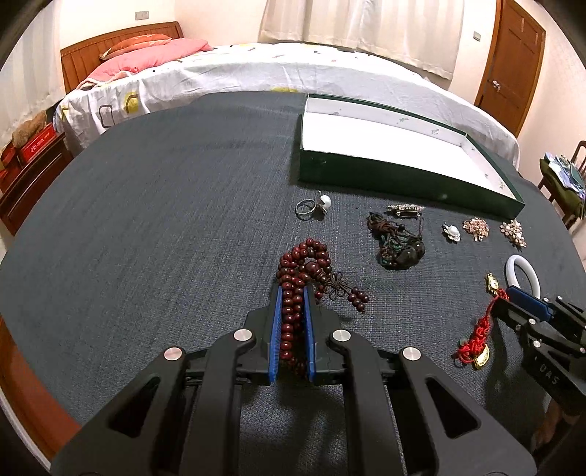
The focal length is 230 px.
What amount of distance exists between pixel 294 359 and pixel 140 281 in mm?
123

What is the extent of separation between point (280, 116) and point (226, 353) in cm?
34.6

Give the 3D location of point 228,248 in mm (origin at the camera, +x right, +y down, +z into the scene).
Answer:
(-48, 9, 161)

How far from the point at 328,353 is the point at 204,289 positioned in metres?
0.099

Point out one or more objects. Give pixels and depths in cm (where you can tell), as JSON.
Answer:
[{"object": "dark cloth table", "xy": [165, 238], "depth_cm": 16.3}, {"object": "dark red bead string", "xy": [293, 311]}]

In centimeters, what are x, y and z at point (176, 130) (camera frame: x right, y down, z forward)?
(-18.1, -16.3, 28.8)

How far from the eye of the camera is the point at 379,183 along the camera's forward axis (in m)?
0.207

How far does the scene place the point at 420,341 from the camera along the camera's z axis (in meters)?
0.121

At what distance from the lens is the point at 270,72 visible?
1.614 ft

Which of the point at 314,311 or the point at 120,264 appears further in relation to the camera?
the point at 120,264

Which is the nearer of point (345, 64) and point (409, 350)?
point (409, 350)

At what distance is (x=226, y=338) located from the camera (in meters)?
0.075

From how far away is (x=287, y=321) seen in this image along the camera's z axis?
10.4 cm

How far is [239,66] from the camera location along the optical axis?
48.8 centimetres

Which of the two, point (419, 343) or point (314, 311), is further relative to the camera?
point (419, 343)

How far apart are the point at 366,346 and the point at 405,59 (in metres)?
2.072

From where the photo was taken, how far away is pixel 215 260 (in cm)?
15.4

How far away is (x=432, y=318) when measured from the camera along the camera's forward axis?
0.132 meters
